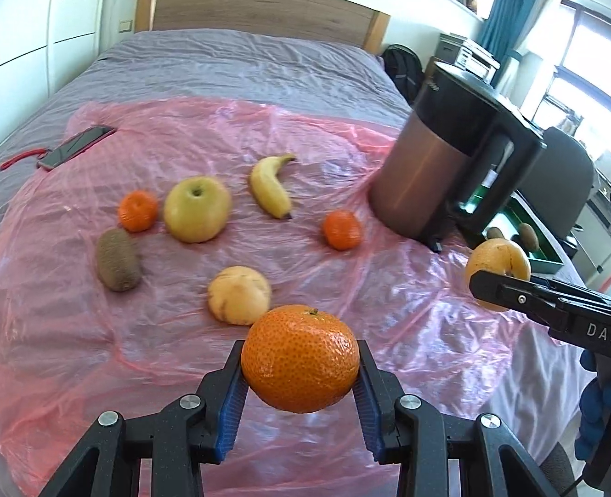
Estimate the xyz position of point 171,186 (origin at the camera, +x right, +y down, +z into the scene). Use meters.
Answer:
(-0.160, -0.077, 0.309)

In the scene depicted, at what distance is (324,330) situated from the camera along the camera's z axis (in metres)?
0.093

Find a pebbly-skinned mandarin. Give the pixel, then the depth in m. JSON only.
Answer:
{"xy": [300, 357], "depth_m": 0.085}

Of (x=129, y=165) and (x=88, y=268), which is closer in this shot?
(x=88, y=268)

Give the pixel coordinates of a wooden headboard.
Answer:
(260, 9)

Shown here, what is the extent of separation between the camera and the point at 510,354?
0.851 feet

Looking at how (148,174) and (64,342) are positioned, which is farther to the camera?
(148,174)

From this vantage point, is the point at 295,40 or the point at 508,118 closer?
the point at 508,118

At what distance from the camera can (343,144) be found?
472mm

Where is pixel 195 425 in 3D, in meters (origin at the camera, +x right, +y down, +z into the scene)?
(-0.031, 0.050, 0.064)

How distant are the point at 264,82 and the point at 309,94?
0.469 feet

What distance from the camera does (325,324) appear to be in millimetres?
97

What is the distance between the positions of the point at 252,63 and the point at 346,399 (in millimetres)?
1157

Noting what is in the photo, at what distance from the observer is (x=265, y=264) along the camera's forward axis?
274 millimetres

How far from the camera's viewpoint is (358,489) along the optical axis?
142 mm

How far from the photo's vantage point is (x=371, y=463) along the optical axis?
0.154 metres

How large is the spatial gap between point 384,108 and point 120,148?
2.671 feet

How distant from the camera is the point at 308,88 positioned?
802mm

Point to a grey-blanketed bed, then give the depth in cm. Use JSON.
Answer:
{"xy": [228, 61], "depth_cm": 91.0}

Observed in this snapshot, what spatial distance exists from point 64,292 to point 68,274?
22mm
